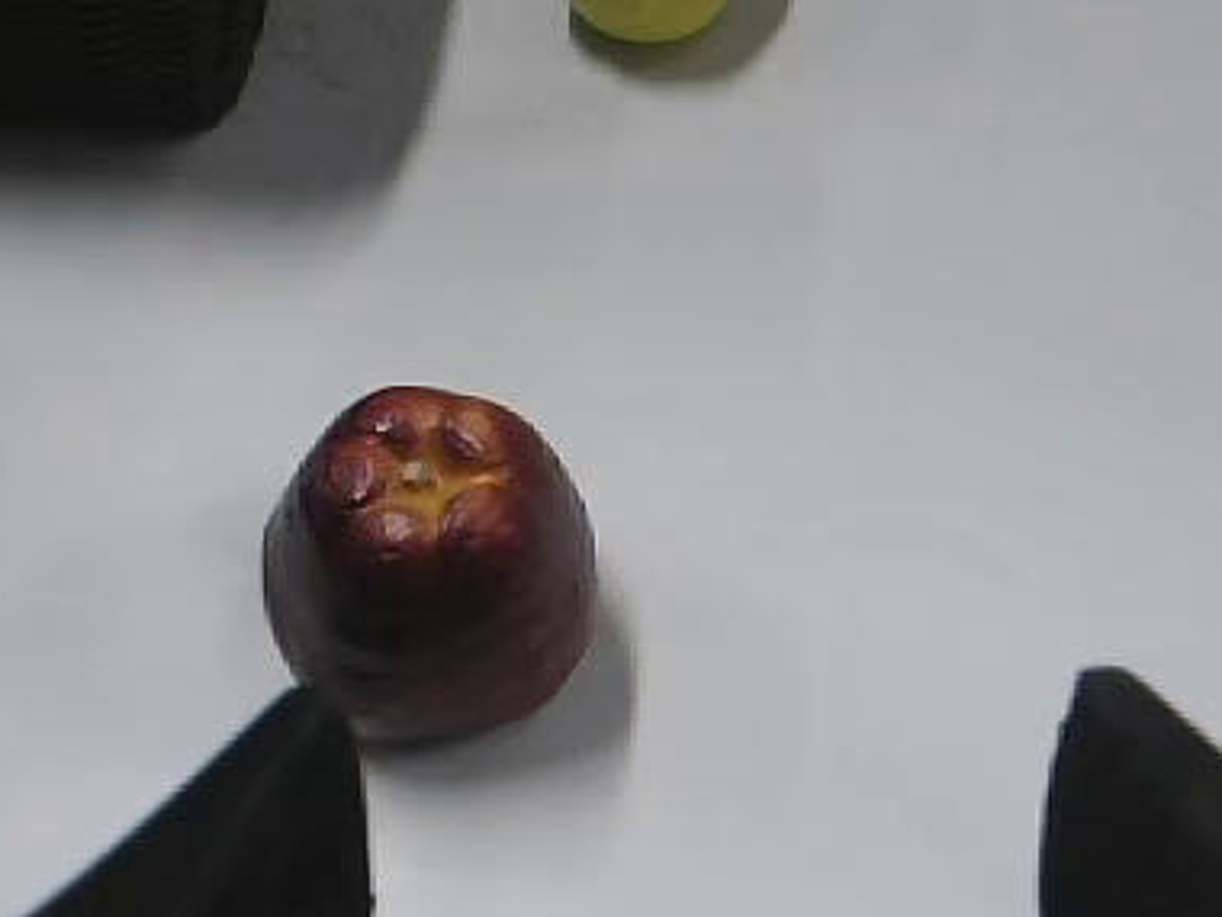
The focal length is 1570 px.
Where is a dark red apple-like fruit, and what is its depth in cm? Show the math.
Location: (435, 567)
Edges: (430, 390), (430, 744)
Apparent span = 744 - 390 = 354 px
Physical span ≈ 7.8 cm
Distance from the camera = focal length · physical span / apparent span = 1570 · 7.8 / 354 = 34.6 cm
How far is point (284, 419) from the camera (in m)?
0.43
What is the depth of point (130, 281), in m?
0.46
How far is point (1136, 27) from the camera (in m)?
0.53
